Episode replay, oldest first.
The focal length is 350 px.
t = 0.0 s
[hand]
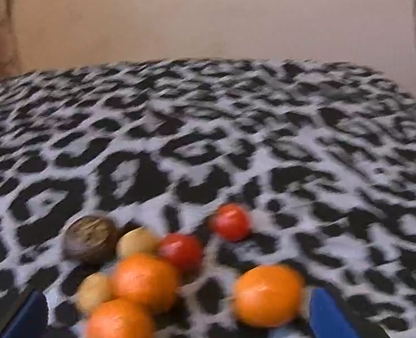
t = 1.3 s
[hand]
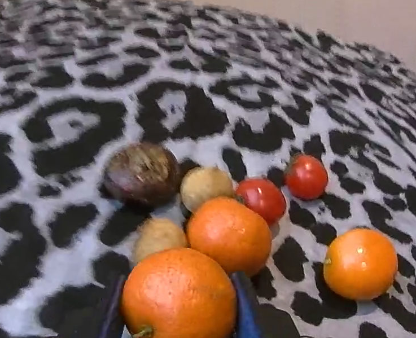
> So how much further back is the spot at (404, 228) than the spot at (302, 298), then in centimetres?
5.1 cm
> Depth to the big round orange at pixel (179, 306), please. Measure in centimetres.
9.2 cm
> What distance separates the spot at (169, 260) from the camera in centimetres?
10.2 cm
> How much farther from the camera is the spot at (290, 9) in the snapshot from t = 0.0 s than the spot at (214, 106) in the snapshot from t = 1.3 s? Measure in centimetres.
83.4 cm
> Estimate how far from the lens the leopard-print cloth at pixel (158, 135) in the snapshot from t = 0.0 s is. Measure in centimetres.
34.7 cm
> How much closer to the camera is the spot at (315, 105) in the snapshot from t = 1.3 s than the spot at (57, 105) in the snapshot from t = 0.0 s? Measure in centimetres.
11.7 cm
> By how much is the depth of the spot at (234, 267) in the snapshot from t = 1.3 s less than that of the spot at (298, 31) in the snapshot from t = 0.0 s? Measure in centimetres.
99.7 cm
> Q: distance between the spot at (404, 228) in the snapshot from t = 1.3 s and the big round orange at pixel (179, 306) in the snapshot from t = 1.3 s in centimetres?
18.6 cm
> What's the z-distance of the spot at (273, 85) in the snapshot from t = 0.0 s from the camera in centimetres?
47.1 cm
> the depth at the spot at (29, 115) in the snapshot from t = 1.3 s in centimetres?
21.3 cm
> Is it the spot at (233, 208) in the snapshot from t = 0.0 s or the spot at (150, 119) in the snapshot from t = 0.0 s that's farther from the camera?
The spot at (150, 119) in the snapshot from t = 0.0 s
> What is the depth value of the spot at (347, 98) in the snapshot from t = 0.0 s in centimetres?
44.5 cm
